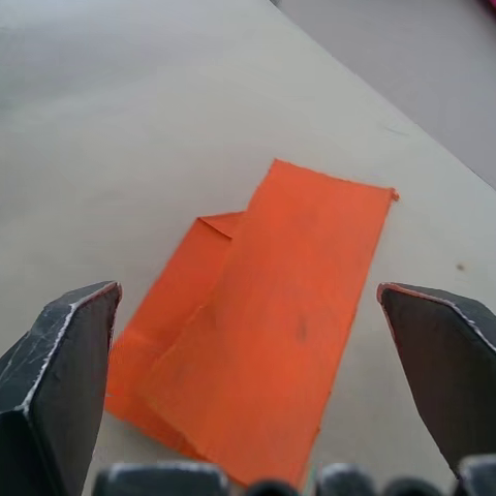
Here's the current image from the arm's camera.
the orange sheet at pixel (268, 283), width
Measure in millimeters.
66 mm

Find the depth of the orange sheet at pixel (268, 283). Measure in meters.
0.135 m

